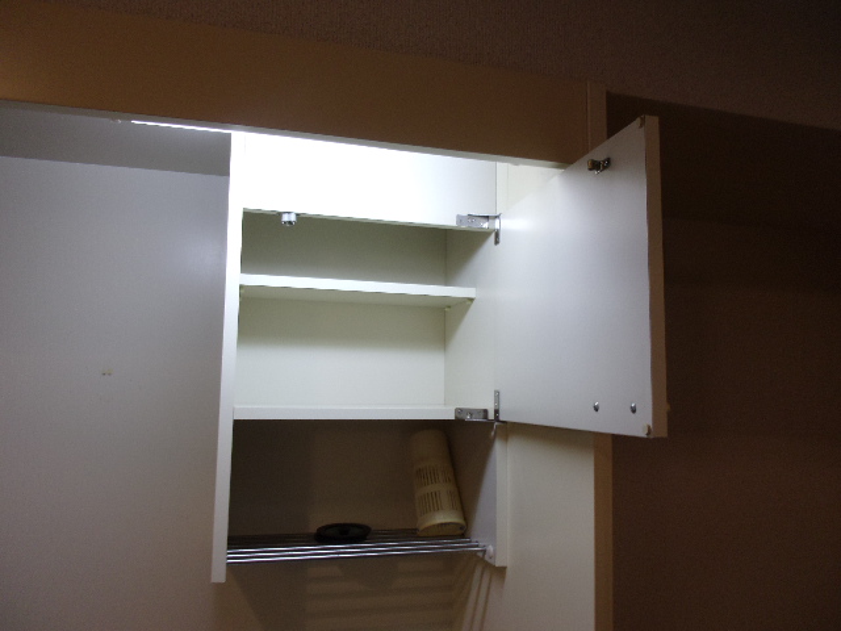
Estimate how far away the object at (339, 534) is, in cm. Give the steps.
Edge pixels: (314, 533), (371, 533)
Actual size ≈ 9.0 cm
Size in the image = 371 − 314 = 57 px
Focal length ≈ 680 px
Distance = focal length × actual size / size in the image = 680 × 9.0 / 57 = 107.4 cm
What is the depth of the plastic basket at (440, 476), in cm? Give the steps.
Edge pixels: (432, 429), (442, 536)
Actual size ≈ 18.1 cm
Size in the image = √((442 − 432)² + (536 − 429)²) = 107 px
Distance = focal length × actual size / size in the image = 680 × 18.1 / 107 = 115.0 cm
